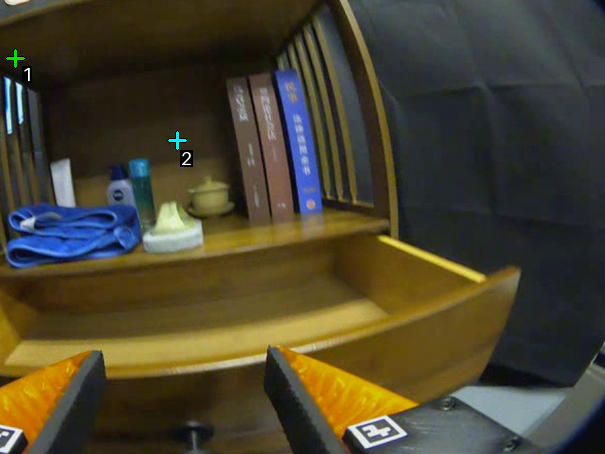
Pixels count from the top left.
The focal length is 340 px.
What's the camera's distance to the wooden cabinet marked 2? 645mm
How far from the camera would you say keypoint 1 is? 319mm
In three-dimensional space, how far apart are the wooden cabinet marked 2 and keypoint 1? 381mm
